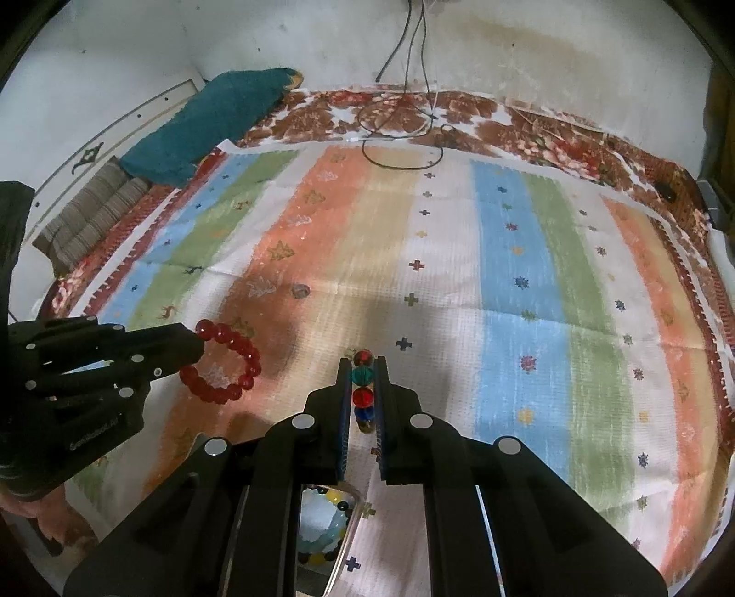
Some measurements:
For pixel (387, 195) and pixel (451, 444), which is farther from the camera?
A) pixel (387, 195)
B) pixel (451, 444)
-> A) pixel (387, 195)
What depth would a depth sensor at the camera report for pixel (434, 363)?
A) 27.8 centimeters
B) 47.6 centimeters
-> A) 27.8 centimeters
Quick one: pixel (568, 340) nearer the lens than pixel (291, 100)?
A) Yes
B) No
-> A) Yes
Range to pixel (191, 171)?
A) 26.8 centimeters
B) 57.3 centimeters
-> B) 57.3 centimeters
